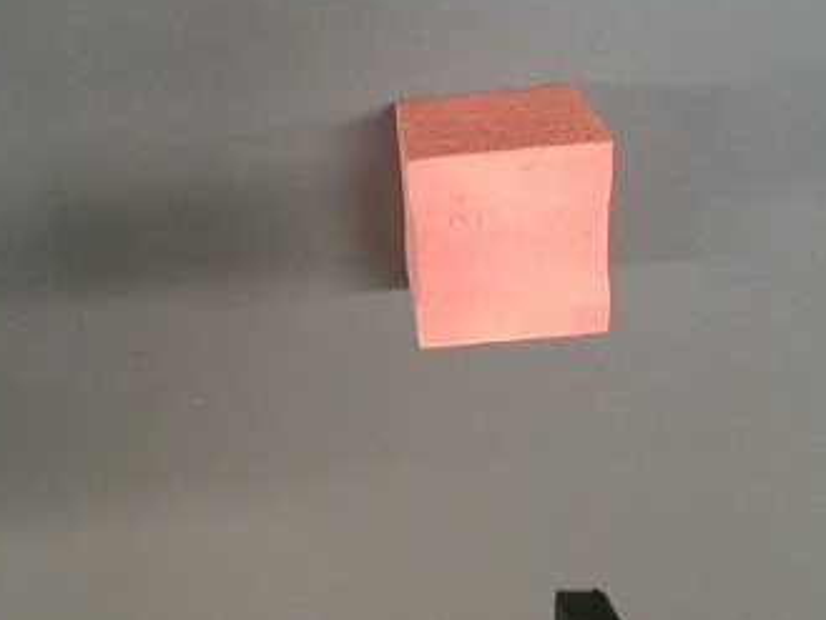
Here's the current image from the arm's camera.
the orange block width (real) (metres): 0.061
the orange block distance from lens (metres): 0.285
